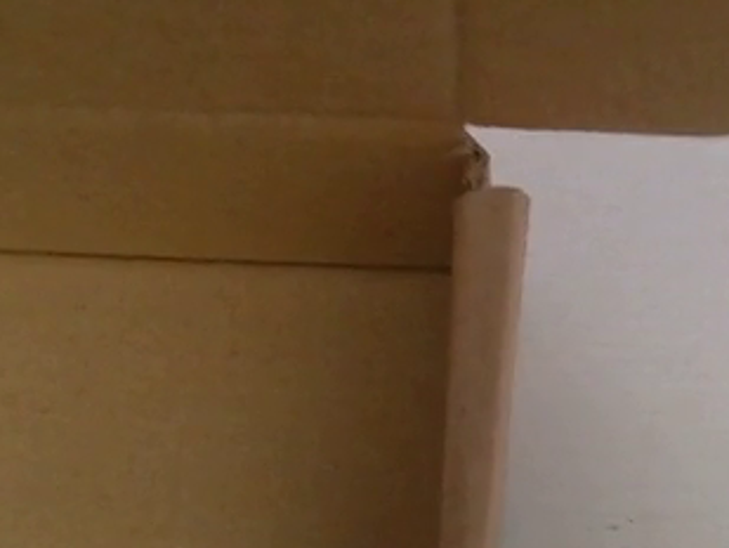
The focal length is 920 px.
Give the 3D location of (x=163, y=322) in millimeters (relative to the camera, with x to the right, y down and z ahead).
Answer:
(-26, 7, 130)

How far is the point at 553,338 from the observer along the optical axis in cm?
12.8

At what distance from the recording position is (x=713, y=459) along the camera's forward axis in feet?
0.402

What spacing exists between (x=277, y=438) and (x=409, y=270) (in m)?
0.029

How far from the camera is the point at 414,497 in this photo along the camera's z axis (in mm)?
122

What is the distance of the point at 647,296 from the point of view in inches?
5.01

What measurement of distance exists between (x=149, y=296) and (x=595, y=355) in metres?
0.062

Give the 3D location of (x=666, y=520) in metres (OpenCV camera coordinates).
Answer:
(0.042, 0.034, 0.122)

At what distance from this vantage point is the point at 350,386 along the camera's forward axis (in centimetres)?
12.6

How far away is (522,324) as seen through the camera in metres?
0.129

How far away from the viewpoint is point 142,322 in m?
0.130

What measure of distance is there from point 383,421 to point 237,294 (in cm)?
2.6

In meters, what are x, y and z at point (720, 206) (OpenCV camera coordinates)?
(0.051, -0.010, 0.128)

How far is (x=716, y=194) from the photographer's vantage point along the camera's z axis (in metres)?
0.128

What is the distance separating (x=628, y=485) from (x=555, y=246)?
35mm

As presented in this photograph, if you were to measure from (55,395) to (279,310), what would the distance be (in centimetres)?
3.2

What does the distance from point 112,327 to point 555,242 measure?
62 mm

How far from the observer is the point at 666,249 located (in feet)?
0.420
